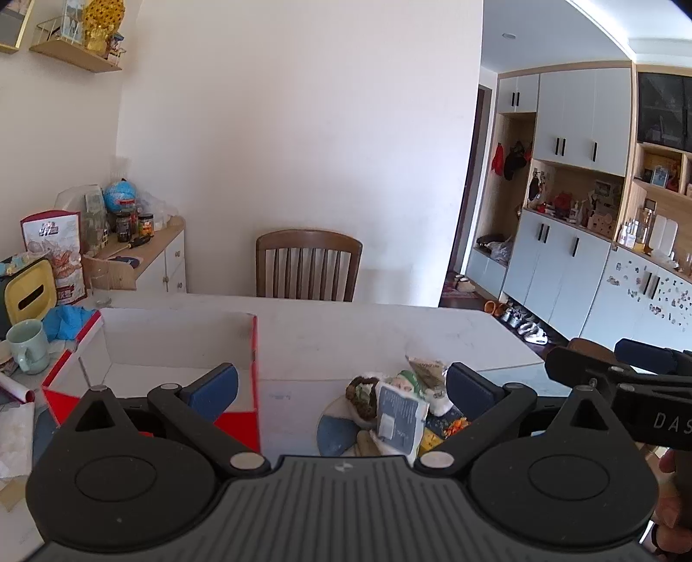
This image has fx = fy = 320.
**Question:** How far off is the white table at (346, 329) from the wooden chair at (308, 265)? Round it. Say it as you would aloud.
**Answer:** Seventy-four centimetres

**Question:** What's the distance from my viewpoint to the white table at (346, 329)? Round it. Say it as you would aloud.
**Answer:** Sixty-nine centimetres

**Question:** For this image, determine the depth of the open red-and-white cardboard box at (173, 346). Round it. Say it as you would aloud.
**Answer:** Forty-seven centimetres

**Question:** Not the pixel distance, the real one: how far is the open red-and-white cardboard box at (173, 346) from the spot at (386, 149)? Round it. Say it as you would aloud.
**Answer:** One hundred nineteen centimetres

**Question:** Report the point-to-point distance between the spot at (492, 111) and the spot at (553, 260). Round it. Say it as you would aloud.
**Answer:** One hundred sixty-eight centimetres

